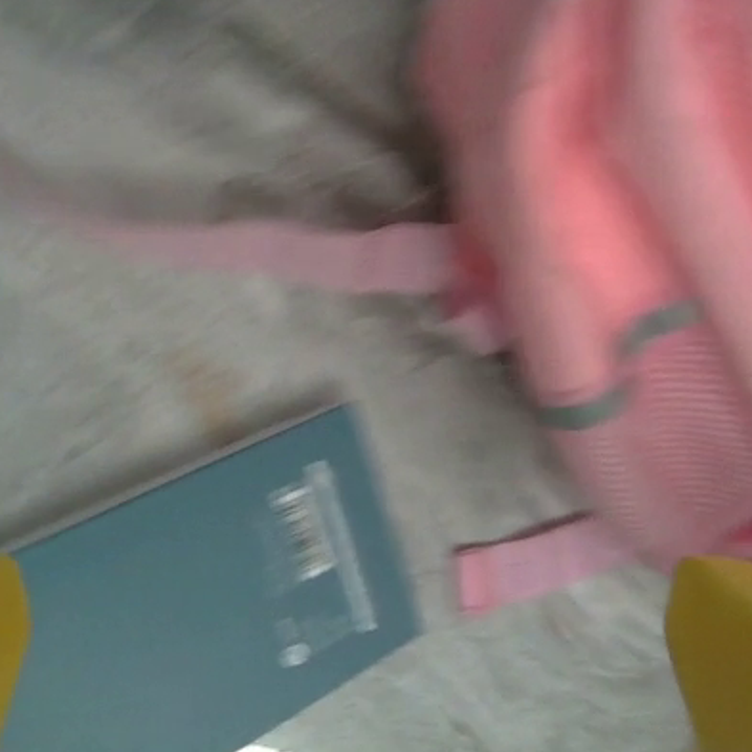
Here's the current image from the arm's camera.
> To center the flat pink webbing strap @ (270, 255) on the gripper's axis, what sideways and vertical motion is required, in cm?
left: 2.5 cm, down: 2.1 cm
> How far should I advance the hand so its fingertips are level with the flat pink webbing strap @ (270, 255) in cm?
17.3 cm
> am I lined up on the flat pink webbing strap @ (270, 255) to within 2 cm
no
